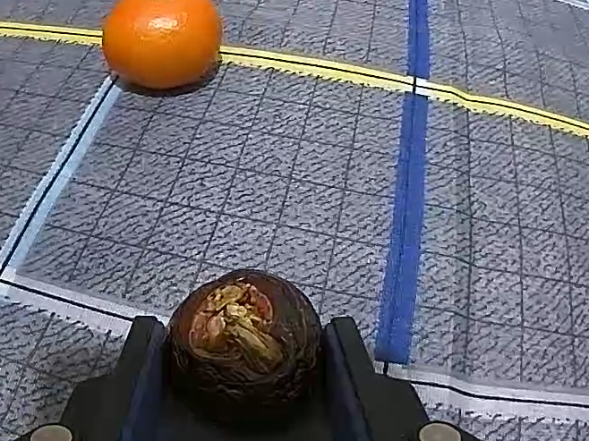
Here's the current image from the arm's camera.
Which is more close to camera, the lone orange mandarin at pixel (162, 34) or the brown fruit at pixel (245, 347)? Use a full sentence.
In the depth comparison of the lone orange mandarin at pixel (162, 34) and the brown fruit at pixel (245, 347), the closer one is the brown fruit.

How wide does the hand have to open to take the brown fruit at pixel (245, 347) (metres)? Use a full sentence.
To fit around the brown fruit at pixel (245, 347), the fingers should spread 0.031 metres.

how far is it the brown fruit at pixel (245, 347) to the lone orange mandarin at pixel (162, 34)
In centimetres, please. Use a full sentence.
The brown fruit at pixel (245, 347) and the lone orange mandarin at pixel (162, 34) sit about 10.5 centimetres from each other.

